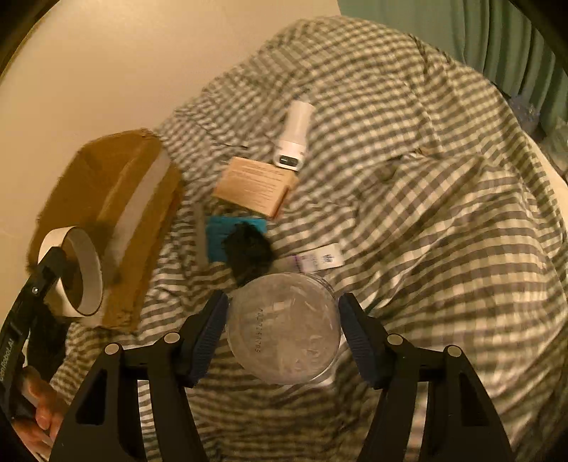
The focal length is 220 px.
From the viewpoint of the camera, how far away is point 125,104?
1.068ft

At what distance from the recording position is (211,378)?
27.7 centimetres

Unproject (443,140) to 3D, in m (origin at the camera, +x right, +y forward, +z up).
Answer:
(0.209, 0.206, 0.124)

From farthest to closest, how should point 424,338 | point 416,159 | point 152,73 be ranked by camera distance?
point 152,73, point 416,159, point 424,338

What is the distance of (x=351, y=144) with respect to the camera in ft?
0.844

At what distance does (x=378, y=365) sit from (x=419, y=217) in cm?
18.0

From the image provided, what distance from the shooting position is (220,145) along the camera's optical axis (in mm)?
389

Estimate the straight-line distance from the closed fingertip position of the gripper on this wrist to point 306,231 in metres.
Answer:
0.160

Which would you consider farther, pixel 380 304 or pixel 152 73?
pixel 152 73

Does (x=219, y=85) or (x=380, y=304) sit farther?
(x=219, y=85)

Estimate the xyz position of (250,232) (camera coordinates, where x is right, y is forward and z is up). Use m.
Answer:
(-0.042, 0.292, 0.005)

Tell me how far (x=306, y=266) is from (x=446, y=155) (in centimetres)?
23.6

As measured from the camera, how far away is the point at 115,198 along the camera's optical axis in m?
0.209

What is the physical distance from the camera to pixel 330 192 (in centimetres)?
28.1

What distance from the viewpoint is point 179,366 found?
0.063m

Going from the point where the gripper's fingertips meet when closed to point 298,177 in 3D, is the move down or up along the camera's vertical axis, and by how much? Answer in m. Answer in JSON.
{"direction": "up", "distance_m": 0.117}

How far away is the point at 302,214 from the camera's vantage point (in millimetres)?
288

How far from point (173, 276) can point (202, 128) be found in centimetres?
29.4

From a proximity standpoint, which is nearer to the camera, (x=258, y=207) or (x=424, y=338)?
(x=424, y=338)

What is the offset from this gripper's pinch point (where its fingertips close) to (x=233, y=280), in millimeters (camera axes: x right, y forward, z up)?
(-69, 167, -26)

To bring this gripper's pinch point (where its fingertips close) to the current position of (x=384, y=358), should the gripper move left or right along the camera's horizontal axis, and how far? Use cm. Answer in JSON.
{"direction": "right", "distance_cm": 3.7}

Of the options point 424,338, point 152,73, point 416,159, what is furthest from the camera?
point 152,73

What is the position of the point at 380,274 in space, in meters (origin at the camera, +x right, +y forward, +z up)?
(0.106, 0.215, -0.041)

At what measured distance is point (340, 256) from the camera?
25.3 centimetres

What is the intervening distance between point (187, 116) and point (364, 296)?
482 mm

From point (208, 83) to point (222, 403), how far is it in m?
0.607

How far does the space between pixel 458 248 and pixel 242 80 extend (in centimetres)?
45.5
